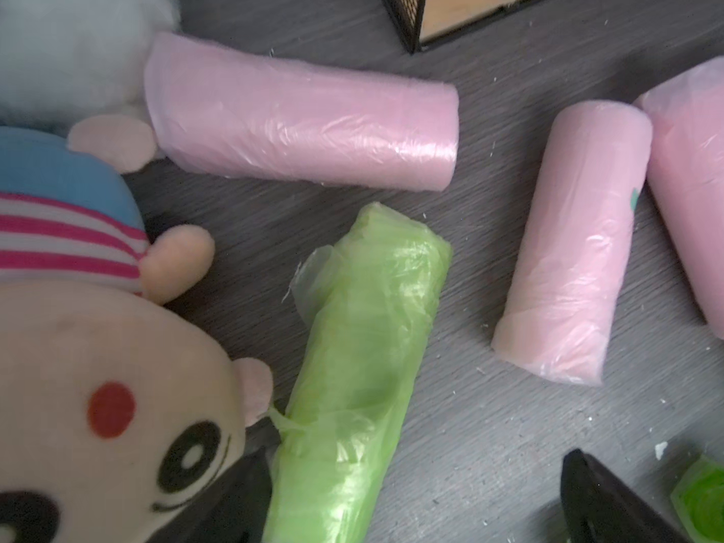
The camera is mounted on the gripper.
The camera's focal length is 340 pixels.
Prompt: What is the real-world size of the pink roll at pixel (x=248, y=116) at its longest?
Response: Approximately 5.3 in.

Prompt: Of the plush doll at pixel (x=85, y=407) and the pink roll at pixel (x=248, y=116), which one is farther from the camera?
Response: the pink roll

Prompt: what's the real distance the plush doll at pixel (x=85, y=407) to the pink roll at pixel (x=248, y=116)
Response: Estimated: 4.5 in.

